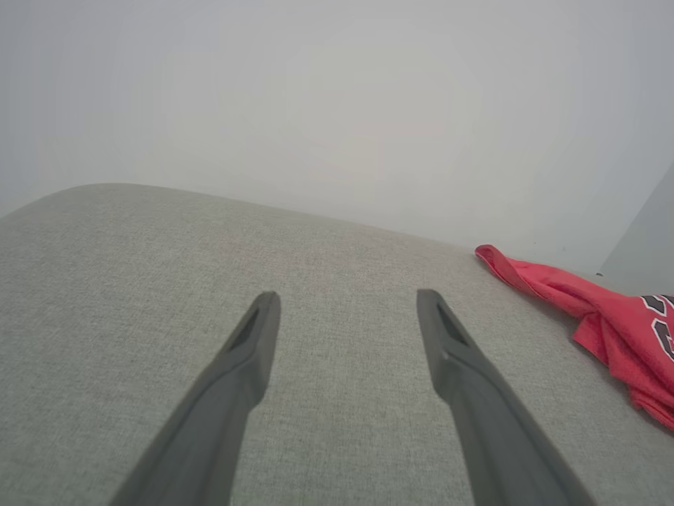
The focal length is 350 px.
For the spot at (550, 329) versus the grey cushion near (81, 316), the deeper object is the spot at (550, 329).
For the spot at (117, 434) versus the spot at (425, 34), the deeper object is the spot at (425, 34).
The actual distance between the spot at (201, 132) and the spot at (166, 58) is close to 0.118 meters.
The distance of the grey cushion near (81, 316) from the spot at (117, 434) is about 0.094 meters.
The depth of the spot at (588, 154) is 0.573 meters.
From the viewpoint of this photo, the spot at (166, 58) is 0.527 meters away.
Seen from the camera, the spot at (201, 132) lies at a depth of 0.590 meters.
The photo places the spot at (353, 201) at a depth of 0.646 meters.
